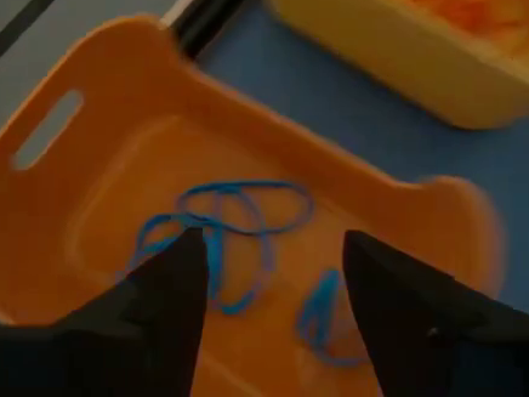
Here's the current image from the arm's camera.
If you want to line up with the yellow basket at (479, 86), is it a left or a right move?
Right.
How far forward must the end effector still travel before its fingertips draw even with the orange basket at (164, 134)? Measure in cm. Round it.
Approx. 15 cm.
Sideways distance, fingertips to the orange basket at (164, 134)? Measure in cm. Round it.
Left 6 cm.
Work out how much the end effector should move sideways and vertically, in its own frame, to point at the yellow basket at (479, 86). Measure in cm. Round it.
Right 11 cm and up 3 cm.
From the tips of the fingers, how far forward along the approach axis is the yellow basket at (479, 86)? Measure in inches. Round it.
Approx. 4 in.
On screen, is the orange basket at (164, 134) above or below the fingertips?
Above.
